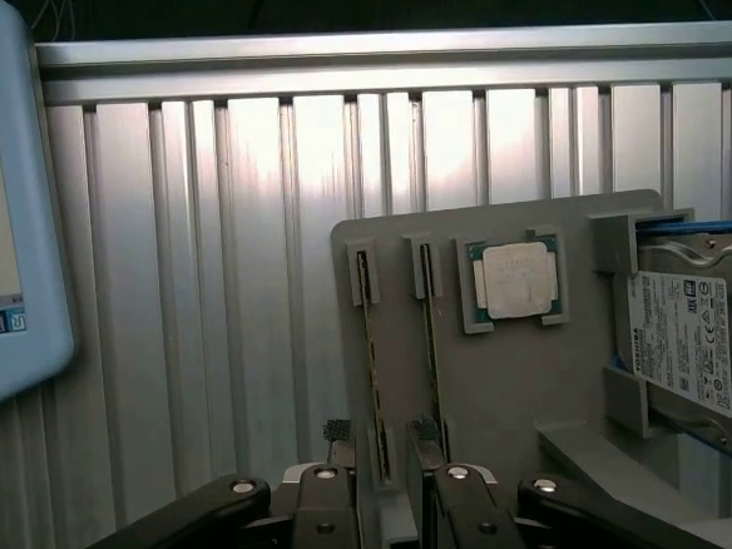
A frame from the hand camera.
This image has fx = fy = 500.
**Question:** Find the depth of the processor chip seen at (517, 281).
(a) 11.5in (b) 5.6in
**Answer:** a

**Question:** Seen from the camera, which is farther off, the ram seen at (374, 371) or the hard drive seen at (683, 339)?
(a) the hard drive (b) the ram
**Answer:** b

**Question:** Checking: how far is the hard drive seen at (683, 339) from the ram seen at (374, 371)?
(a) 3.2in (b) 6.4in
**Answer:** b

